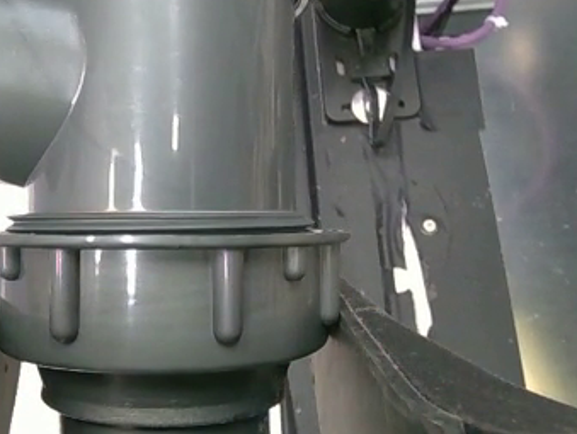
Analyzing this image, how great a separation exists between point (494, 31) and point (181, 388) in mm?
491

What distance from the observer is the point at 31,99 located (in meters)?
0.089

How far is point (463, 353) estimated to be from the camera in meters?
0.460

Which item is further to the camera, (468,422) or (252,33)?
(252,33)

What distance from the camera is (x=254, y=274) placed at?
0.097 meters

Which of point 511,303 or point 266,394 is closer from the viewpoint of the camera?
point 266,394

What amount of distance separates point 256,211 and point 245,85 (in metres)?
0.019

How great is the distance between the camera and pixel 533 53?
0.522 meters

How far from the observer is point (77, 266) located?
0.091 metres

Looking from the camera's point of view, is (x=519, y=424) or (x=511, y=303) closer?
(x=519, y=424)

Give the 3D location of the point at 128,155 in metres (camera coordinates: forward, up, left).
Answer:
(0.091, 0.009, 0.022)

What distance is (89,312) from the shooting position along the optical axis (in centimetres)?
9.1

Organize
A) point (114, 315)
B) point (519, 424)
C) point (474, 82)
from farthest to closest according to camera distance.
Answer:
point (474, 82) > point (114, 315) > point (519, 424)

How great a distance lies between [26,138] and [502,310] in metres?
0.424

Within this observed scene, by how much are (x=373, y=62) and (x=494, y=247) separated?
15.9cm

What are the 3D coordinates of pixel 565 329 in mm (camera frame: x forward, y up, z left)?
(469, -74, -181)

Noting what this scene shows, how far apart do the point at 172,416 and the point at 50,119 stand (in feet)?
0.152

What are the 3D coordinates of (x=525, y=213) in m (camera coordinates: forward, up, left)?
(0.489, 0.003, -0.163)

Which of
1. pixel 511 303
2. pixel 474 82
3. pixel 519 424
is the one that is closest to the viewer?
pixel 519 424

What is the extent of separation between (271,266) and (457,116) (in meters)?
0.433

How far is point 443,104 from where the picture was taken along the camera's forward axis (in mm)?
509

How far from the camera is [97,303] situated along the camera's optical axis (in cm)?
9.0

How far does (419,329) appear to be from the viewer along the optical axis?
46.5 centimetres
